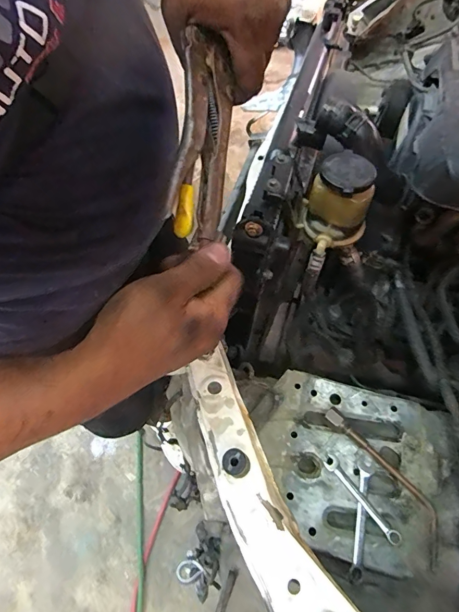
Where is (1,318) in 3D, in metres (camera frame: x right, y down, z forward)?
(-0.246, 0.014, 0.411)

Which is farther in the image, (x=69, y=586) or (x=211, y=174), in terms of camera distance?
(x=69, y=586)

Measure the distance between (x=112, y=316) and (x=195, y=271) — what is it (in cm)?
6.4

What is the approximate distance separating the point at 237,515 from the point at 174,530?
0.867 metres

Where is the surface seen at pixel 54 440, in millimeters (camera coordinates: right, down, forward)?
(-521, 400, 1136)

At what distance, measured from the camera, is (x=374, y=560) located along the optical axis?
1.562 ft

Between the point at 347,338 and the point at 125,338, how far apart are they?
578mm

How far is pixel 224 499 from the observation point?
335 mm

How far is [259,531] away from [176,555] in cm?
87.4

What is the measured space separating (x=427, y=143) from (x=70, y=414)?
1.735 feet

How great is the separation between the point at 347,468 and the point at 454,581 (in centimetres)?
16.2

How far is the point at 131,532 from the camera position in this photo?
1.041 m

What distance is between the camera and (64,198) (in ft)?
0.935

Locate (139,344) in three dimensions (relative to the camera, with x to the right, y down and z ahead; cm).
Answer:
(-5.9, 2.5, 24.8)

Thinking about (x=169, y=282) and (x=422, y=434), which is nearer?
(x=169, y=282)

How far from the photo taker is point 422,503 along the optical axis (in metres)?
0.503

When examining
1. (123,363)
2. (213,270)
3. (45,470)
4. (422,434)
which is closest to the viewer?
(123,363)

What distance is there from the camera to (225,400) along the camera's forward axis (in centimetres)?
38.5

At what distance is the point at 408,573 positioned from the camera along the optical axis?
467mm

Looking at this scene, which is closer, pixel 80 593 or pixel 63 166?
pixel 63 166

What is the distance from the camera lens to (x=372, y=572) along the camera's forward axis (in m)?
0.468

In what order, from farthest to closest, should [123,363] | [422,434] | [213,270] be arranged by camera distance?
[422,434] → [213,270] → [123,363]

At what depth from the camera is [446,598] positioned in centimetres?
44.8
